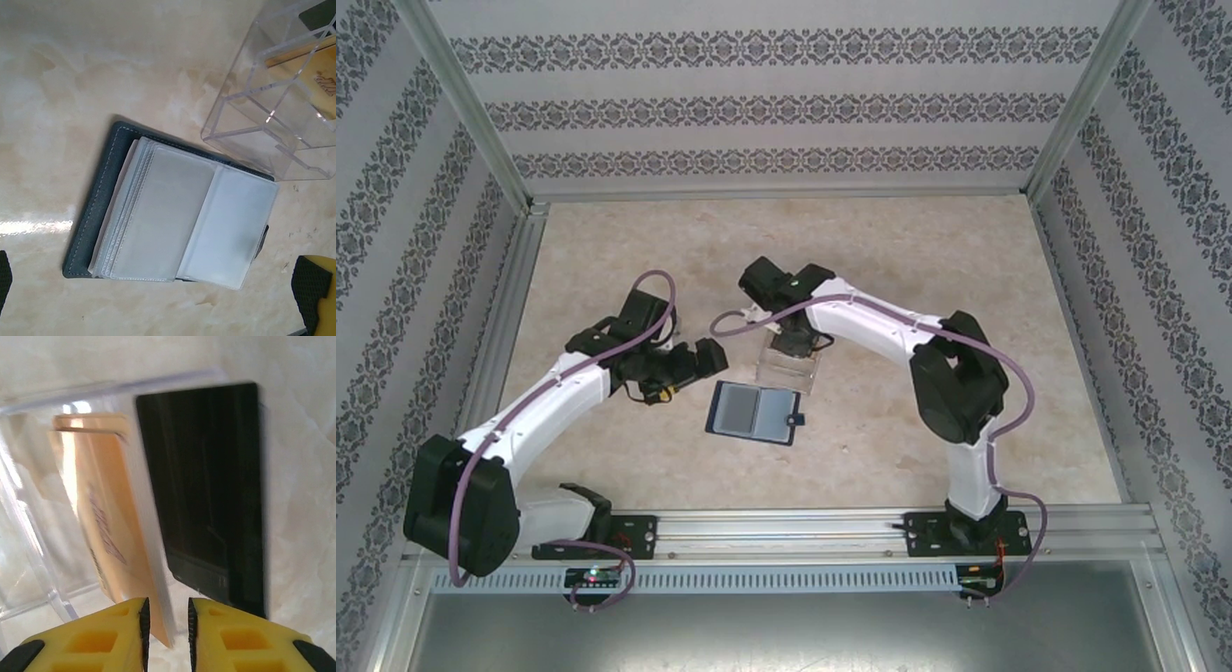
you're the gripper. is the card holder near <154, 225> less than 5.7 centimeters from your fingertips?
No

